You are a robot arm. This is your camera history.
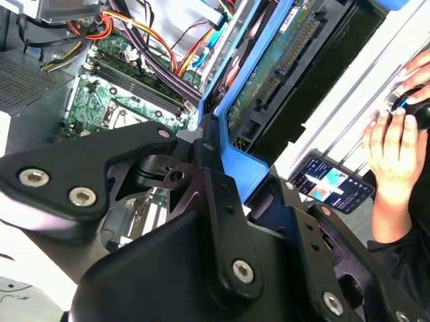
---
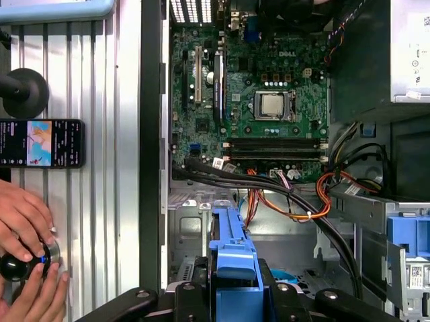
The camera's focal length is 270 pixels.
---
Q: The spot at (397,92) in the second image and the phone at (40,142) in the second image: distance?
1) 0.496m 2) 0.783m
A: 1)
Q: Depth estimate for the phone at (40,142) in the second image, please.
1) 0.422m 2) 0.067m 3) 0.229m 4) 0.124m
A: 1)
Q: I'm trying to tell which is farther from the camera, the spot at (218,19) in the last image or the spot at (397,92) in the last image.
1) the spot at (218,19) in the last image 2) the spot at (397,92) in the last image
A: 1)
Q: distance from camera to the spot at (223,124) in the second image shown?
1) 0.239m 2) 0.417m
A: 2)
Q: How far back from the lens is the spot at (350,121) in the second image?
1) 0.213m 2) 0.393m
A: 2)
